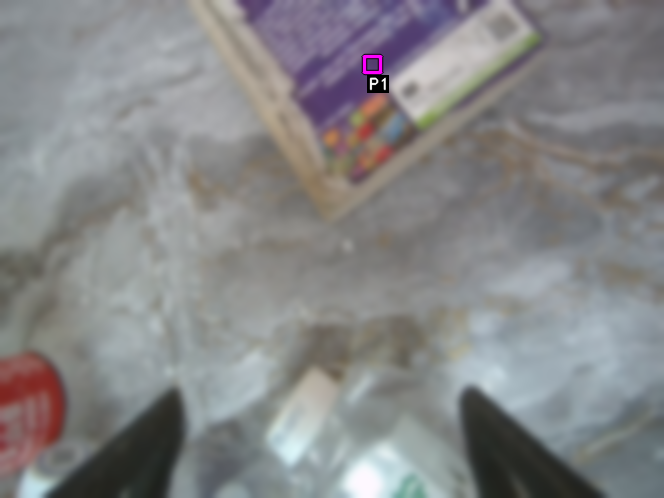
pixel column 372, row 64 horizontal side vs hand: right
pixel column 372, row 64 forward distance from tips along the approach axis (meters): 0.096
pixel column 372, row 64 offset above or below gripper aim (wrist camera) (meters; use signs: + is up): 0.100
